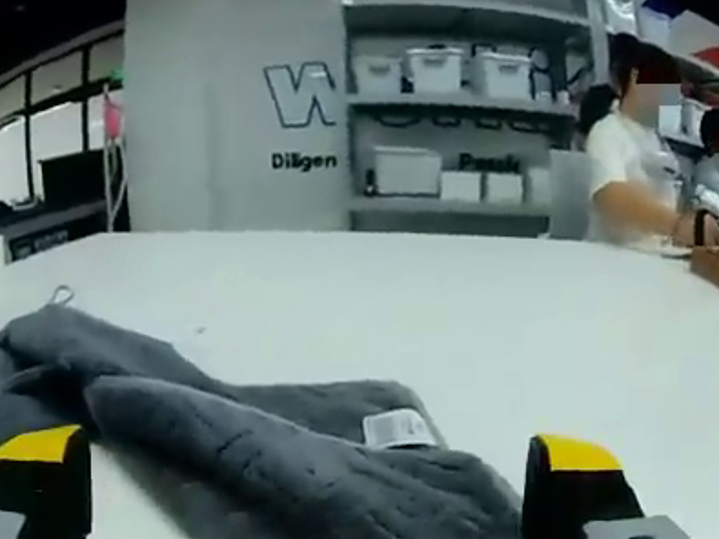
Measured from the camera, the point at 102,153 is 2.75 m away.
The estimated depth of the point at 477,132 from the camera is 2.43 m.
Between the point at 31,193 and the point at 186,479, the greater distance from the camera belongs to the point at 31,193.
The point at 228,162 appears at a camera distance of 2.54 m.
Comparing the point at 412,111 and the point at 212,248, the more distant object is the point at 412,111.
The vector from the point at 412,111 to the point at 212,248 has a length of 2.01 m.
